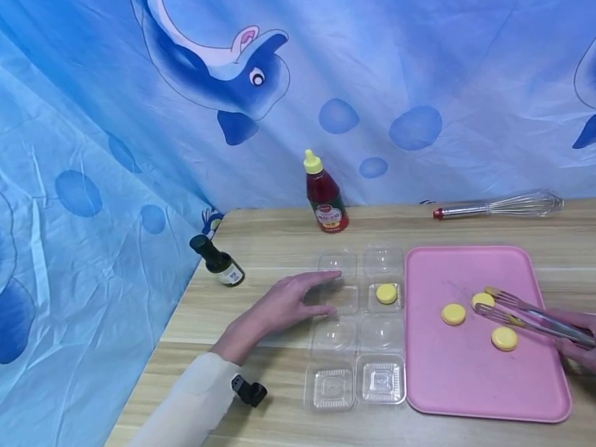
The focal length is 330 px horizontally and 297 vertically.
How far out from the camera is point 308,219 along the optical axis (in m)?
0.784

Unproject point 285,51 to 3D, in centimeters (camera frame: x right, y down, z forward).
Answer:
(-1.6, -26.9, 48.3)

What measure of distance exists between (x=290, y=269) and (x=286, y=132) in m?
0.291

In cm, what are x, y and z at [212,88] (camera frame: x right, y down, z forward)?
(-13.3, -23.9, 57.0)

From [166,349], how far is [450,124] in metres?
0.654

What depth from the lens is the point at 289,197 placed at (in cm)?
79.5

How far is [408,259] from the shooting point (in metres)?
0.607

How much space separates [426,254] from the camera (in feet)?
1.976

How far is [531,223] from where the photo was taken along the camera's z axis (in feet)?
1.933

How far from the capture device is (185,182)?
2.547 ft

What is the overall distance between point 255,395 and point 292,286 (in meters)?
0.171

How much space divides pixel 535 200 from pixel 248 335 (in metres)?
0.600

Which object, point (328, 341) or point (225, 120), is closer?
point (328, 341)

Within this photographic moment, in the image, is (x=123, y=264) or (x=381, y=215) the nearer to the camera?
(x=123, y=264)

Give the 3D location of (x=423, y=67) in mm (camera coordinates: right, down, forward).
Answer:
(174, -245, 448)

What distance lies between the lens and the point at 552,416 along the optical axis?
0.383 m

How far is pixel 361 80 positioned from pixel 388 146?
0.462 feet

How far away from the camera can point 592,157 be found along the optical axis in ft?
1.607

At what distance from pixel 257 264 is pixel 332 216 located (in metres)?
0.192

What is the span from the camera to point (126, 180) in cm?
61.8
